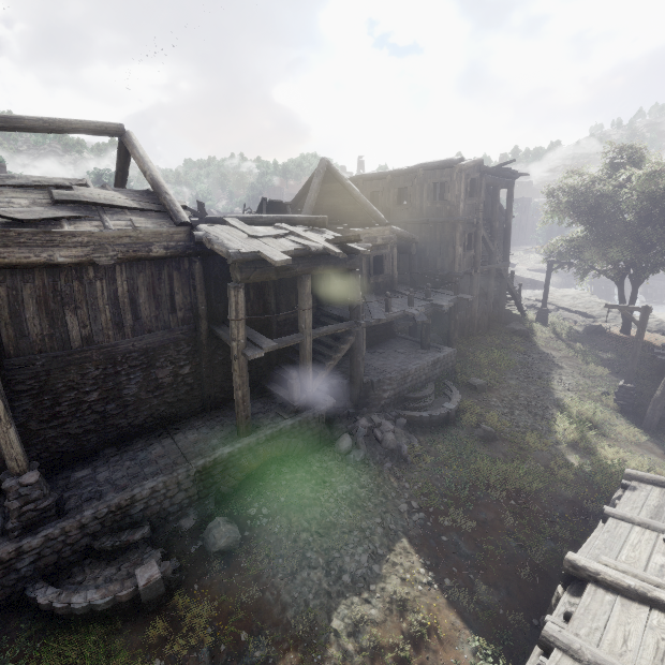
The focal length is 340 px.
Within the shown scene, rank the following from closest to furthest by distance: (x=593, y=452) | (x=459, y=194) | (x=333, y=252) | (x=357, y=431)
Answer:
(x=333, y=252) → (x=357, y=431) → (x=593, y=452) → (x=459, y=194)

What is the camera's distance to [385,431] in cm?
1201

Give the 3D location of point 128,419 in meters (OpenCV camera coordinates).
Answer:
(-5.91, 2.52, 9.87)

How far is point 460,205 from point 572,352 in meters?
11.4

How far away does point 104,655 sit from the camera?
19.7ft

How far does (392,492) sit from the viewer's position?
33.7 feet

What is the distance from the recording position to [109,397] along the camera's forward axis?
938 cm

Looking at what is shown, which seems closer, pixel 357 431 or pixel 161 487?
pixel 161 487

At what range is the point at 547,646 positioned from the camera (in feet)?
18.0

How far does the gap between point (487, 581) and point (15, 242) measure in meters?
13.4

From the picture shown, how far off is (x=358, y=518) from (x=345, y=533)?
58 centimetres

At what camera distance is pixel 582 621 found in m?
5.80

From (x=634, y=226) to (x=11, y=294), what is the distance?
33.0m

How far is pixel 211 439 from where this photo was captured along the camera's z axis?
998cm

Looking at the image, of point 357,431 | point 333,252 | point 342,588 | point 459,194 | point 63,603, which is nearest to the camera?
point 63,603

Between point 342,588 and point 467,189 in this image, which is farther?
point 467,189

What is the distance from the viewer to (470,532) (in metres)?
9.50

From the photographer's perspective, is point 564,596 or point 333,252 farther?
point 333,252

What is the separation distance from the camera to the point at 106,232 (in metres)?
8.57

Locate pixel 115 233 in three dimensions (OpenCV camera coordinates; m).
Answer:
(-5.56, -2.54, 8.70)

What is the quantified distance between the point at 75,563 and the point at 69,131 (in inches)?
480

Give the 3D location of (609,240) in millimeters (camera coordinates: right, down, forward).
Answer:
(18376, -6093, 22941)

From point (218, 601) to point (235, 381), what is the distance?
4.89 m
